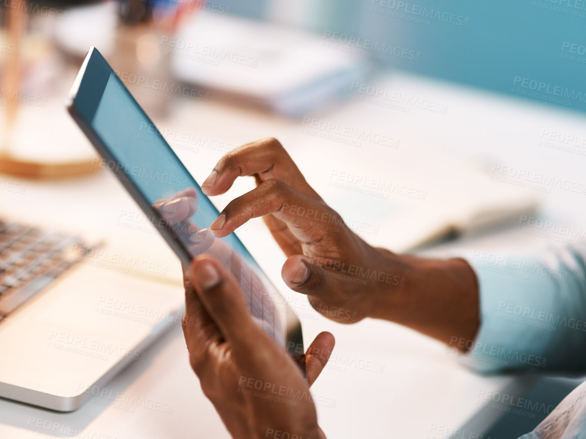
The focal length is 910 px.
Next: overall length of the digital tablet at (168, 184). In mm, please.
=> Roughly 225 mm
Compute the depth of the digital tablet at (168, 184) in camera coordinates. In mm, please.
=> Roughly 590 mm
